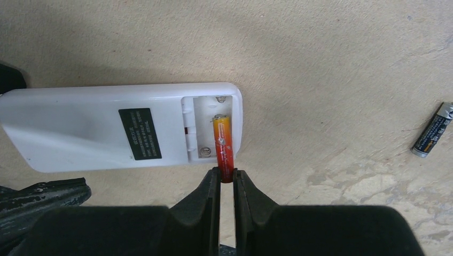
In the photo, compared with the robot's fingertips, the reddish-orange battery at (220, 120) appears higher.
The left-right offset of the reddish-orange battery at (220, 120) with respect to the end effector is 4 mm left.
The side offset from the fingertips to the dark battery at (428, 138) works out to 145 mm right.
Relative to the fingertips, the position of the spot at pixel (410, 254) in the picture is lower.
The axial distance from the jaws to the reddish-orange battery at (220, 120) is 17 mm.
